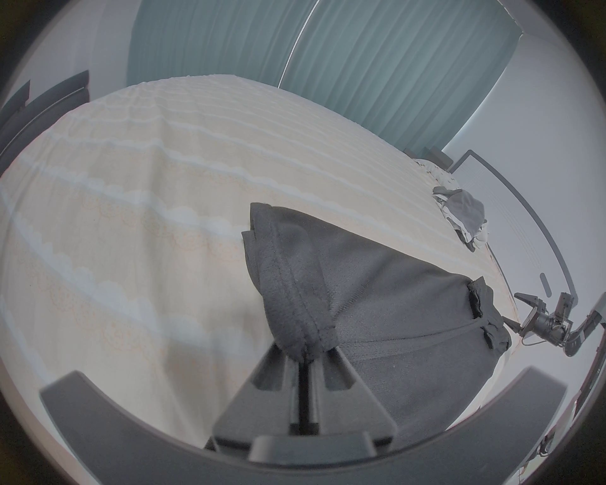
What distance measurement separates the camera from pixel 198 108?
0.23m

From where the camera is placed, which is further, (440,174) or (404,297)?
(440,174)

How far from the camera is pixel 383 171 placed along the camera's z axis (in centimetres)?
40.5

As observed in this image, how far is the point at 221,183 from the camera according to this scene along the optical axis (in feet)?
0.48

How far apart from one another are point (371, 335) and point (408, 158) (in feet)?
4.39

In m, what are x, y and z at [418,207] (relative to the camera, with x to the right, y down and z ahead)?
(0.300, -0.091, 0.364)

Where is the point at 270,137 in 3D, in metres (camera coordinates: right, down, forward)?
(-0.054, -0.178, 0.246)

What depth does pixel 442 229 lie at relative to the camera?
37.7 cm

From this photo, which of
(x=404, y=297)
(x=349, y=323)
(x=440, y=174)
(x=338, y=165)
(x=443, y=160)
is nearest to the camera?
(x=349, y=323)

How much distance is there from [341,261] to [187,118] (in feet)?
1.03

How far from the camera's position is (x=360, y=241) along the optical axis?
0.533 ft

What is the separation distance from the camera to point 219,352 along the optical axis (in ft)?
0.24

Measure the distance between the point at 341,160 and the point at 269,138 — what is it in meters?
0.15

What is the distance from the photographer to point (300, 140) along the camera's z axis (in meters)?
0.29

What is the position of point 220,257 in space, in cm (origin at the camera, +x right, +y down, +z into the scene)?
(-5.7, 1.0, 10.6)

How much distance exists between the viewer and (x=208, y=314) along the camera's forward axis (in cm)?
8.1

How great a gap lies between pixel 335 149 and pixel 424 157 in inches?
70.82

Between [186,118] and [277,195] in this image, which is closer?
[277,195]

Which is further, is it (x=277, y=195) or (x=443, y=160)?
(x=443, y=160)

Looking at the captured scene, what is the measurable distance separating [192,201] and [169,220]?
0.03m

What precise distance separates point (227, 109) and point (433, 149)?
2.00 m

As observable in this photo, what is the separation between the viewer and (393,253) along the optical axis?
6.97 inches

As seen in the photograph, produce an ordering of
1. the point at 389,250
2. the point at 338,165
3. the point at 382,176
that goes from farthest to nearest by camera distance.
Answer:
1. the point at 382,176
2. the point at 338,165
3. the point at 389,250
